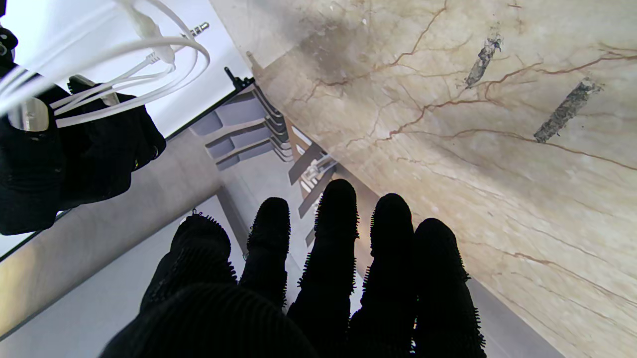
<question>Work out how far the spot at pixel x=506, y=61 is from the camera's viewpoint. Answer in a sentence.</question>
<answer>Along the camera's viewing axis, the spot at pixel x=506, y=61 is 156mm out.</answer>
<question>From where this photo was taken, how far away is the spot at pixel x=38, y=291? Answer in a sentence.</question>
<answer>Seen from the camera, the spot at pixel x=38, y=291 lies at a depth of 763mm.</answer>
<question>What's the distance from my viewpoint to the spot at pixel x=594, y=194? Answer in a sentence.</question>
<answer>The camera's distance to the spot at pixel x=594, y=194 comes out to 161mm.</answer>
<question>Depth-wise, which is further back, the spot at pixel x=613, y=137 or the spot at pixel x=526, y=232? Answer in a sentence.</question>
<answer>Measured from the camera, the farther of the spot at pixel x=613, y=137 and the spot at pixel x=526, y=232 is the spot at pixel x=526, y=232.</answer>
